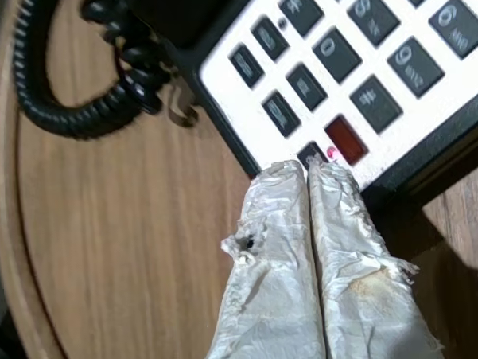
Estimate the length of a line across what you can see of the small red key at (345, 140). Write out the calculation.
Actual span ≈ 1.5 cm
Edges: (332, 121), (359, 158)
Apparent span = √((359 - 332)² + (158 - 121)²) = 46 px
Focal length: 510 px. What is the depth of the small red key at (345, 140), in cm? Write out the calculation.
Distance from the camera = focal length · actual span / apparent span = 510 · 1.5 / 46 = 16.6 cm
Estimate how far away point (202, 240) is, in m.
0.228
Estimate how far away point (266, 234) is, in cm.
9.6
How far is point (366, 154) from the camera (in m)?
0.155
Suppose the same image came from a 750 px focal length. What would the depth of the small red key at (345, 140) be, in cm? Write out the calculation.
Distance from the camera = focal length · actual span / apparent span = 750 · 1.5 / 46 = 24.5 cm
